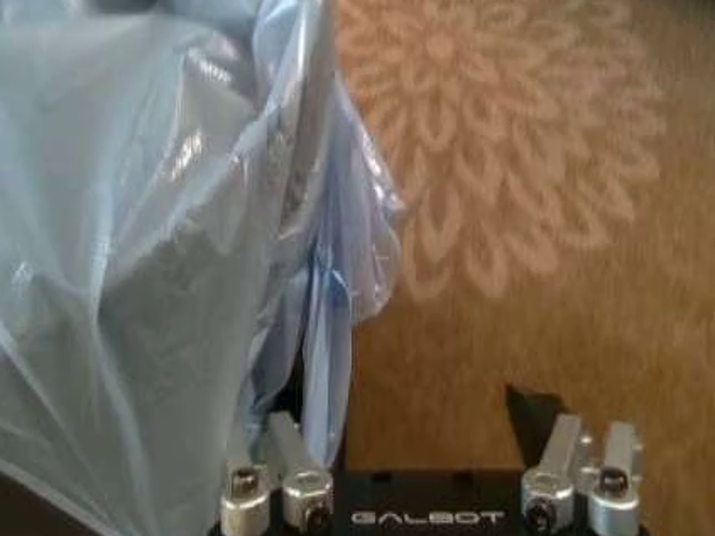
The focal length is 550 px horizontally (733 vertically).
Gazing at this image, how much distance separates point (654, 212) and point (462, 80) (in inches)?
7.83

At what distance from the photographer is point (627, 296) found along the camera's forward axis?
1.406 feet

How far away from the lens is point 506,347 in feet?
1.346

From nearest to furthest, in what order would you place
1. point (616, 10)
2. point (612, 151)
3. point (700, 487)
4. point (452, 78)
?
point (700, 487), point (612, 151), point (452, 78), point (616, 10)

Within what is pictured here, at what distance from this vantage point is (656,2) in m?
0.594

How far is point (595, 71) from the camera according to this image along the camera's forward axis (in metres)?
0.543

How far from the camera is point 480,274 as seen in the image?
438 mm

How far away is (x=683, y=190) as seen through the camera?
1.561ft

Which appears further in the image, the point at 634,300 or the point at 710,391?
the point at 634,300

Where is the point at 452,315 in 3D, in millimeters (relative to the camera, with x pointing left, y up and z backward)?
(-73, -27, -422)

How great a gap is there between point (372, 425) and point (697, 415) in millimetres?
233

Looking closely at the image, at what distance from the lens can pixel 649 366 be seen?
404 mm

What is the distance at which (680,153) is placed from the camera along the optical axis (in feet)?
1.627

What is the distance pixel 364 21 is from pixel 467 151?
0.168 meters

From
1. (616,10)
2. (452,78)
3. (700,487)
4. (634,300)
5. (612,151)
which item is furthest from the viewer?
(616,10)

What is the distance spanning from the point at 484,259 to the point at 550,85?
181mm

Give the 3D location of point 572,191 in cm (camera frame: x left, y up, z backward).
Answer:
(-19.0, 5.1, -47.6)

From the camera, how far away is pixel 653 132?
506mm

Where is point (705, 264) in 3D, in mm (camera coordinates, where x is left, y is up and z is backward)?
(-289, 2, -442)

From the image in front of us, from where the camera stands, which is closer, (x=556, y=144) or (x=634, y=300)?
(x=634, y=300)

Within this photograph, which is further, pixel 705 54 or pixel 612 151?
pixel 705 54

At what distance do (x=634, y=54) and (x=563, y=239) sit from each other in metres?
0.216

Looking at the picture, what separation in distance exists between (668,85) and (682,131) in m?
0.049
